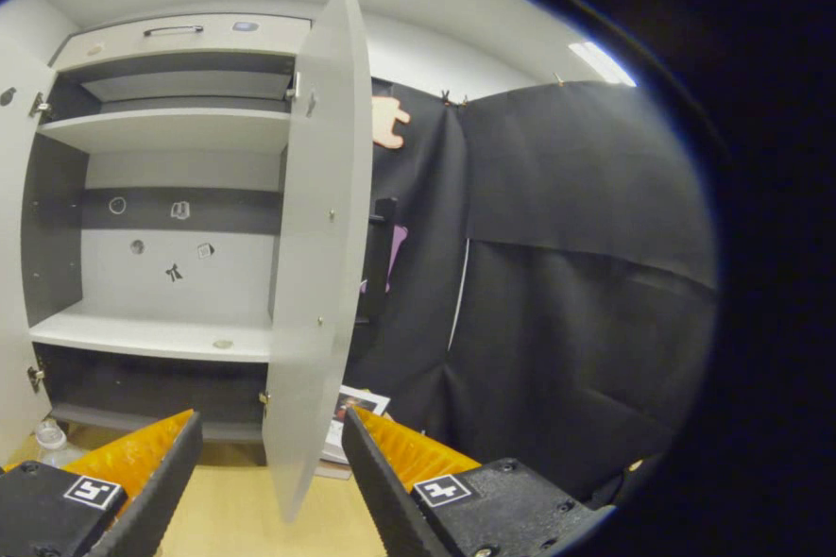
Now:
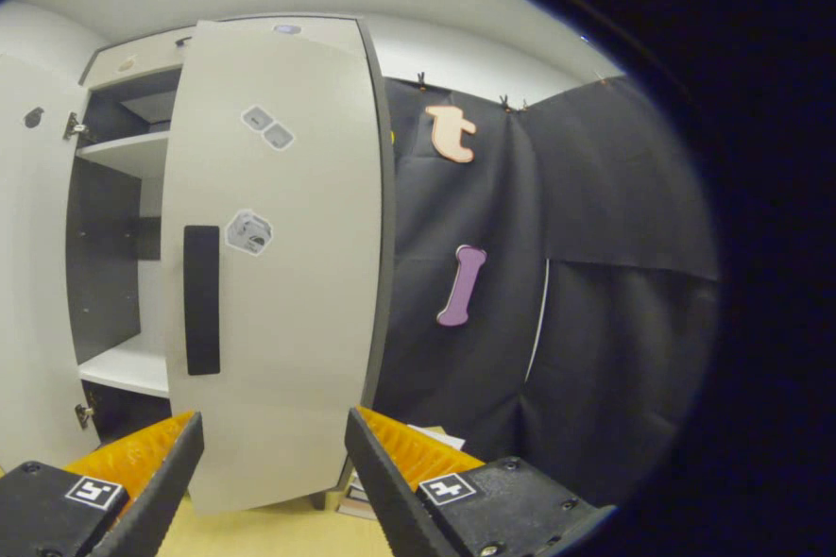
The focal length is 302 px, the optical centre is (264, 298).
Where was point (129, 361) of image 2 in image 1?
[80, 325]
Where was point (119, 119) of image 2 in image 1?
[77, 98]
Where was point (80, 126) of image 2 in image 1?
[44, 105]
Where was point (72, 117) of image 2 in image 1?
[38, 96]
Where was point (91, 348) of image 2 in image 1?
[40, 312]
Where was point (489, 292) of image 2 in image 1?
[410, 265]
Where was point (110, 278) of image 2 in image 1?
[57, 246]
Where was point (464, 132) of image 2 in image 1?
[397, 121]
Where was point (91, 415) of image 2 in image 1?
[42, 378]
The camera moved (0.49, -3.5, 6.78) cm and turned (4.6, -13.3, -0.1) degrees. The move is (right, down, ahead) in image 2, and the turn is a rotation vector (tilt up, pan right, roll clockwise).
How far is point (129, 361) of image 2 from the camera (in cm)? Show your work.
Match in image 1: (80, 325)
Lens distortion: too large to triangulate
Estimated depth ≈ 54.2 cm
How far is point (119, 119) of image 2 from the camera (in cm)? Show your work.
Match in image 1: (77, 98)
Lens distortion: too large to triangulate
Estimated depth ≈ 48.7 cm
